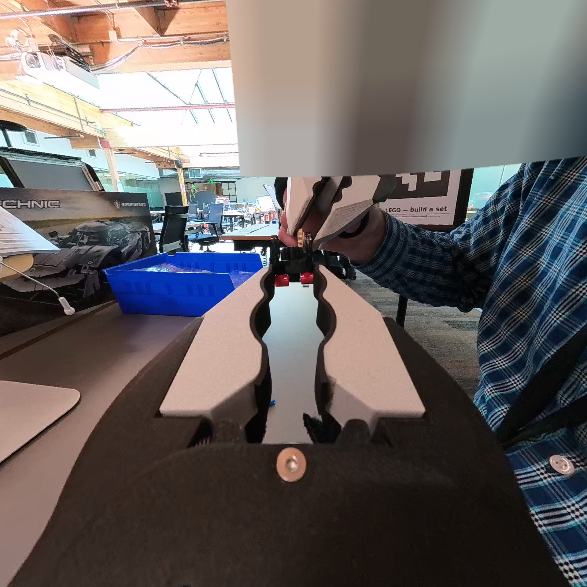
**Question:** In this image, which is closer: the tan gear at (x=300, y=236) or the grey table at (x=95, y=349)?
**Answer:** The tan gear.

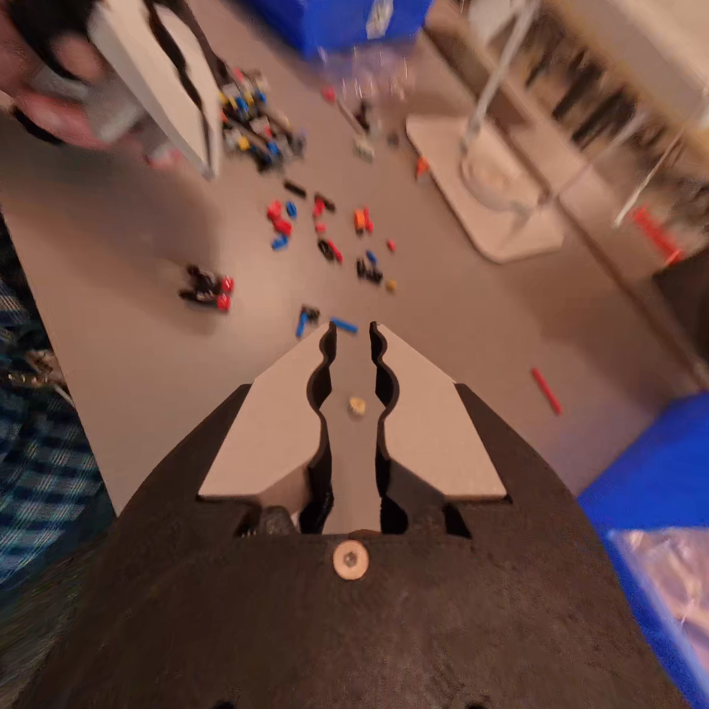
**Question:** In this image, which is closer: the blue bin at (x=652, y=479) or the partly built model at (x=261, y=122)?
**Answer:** The blue bin.

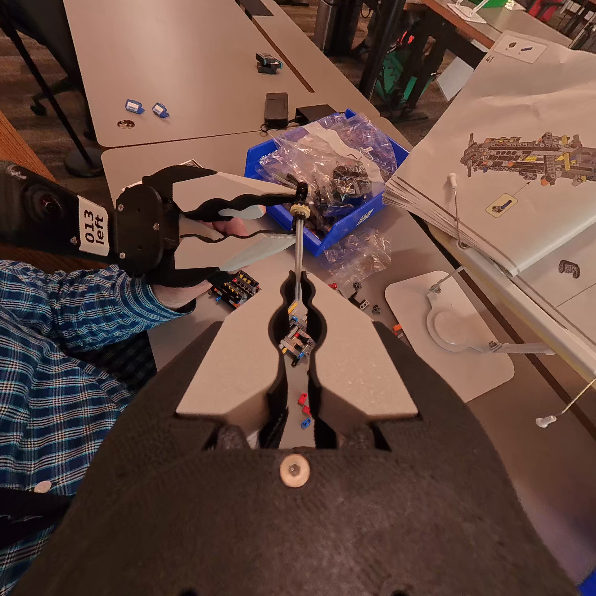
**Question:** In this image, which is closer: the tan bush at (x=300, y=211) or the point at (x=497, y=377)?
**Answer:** The tan bush at (x=300, y=211).

